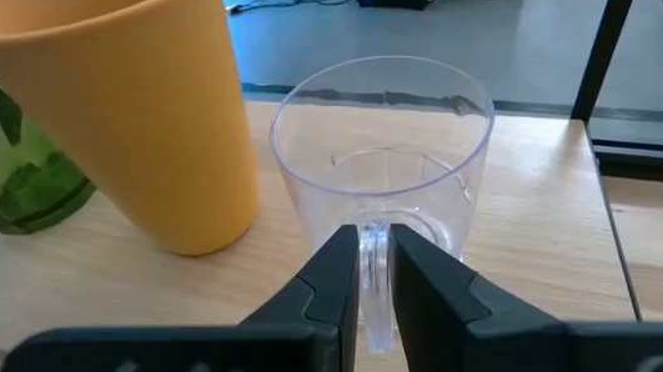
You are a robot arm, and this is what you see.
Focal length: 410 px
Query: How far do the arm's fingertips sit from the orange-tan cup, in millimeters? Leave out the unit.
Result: 98
